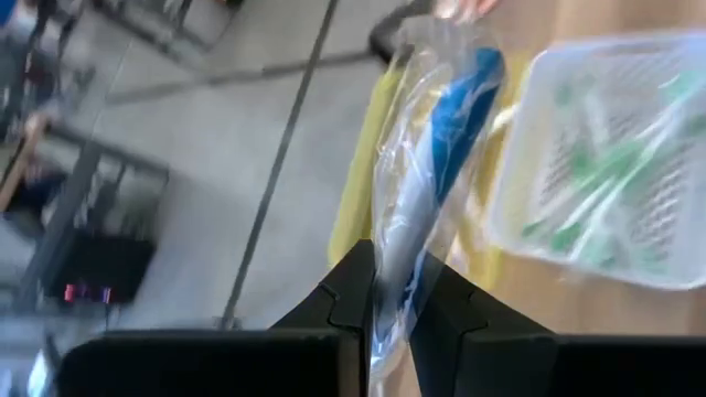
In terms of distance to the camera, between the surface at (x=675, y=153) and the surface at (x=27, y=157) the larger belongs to the surface at (x=27, y=157).
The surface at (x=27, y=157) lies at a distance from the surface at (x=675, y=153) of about 3.09 m.
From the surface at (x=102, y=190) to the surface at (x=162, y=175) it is 0.42 m.
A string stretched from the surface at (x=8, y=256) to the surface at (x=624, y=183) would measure 3.45 m.
